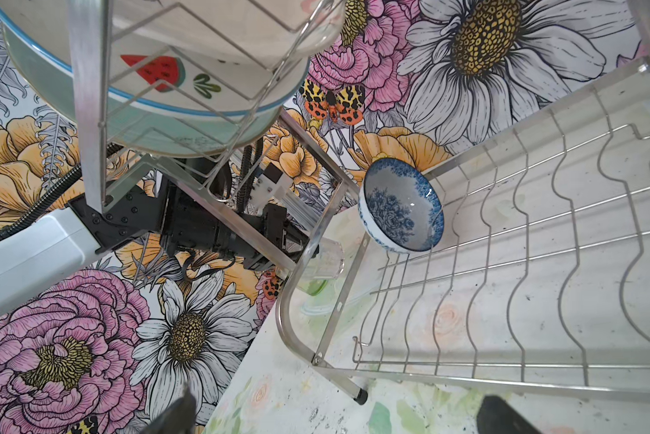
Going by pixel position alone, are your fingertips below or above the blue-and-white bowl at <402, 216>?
below
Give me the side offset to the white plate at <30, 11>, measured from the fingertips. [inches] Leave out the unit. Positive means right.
-6.7
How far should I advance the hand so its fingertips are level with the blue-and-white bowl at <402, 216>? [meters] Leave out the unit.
0.308
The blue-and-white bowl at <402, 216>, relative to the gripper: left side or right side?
right
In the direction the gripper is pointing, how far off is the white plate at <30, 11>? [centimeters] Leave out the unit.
14.6
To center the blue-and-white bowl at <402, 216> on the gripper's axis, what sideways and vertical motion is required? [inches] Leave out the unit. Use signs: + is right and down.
[3.6, 2.4]
